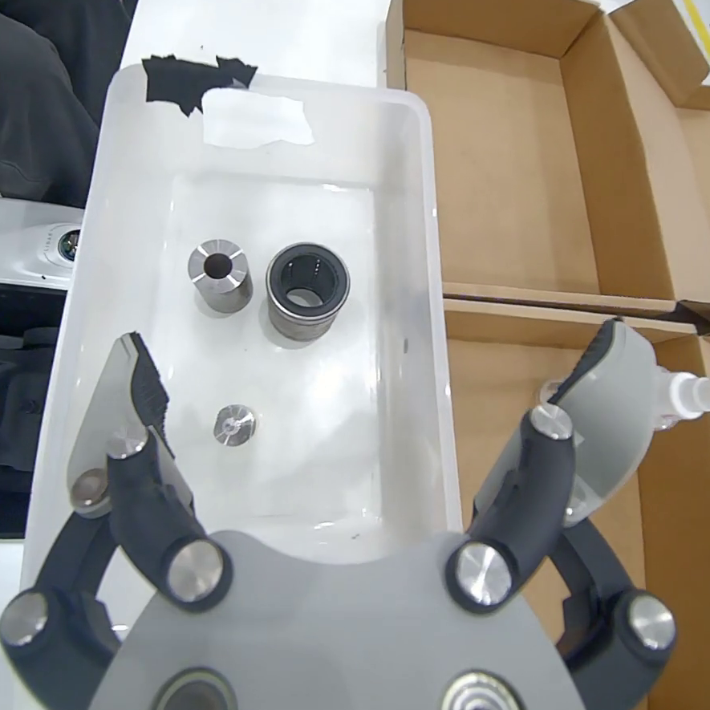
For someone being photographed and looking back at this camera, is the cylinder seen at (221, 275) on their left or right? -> Right.
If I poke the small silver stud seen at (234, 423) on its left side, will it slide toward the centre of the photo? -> Yes.
